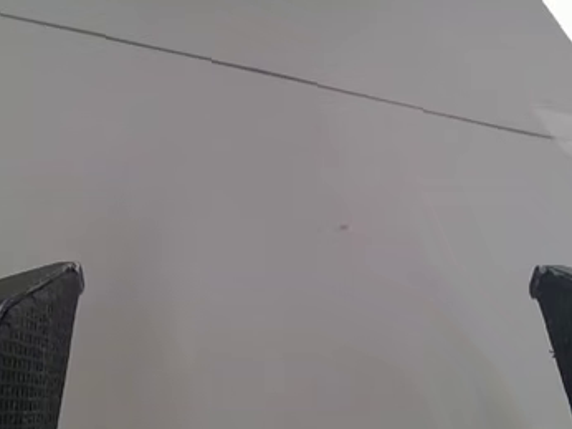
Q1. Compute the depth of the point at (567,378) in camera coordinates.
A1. 9.7cm.

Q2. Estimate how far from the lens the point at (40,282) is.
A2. 8.3cm.

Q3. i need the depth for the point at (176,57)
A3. 27.6cm.

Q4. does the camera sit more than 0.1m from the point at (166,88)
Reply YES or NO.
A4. YES.

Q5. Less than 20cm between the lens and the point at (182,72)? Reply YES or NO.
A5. NO.

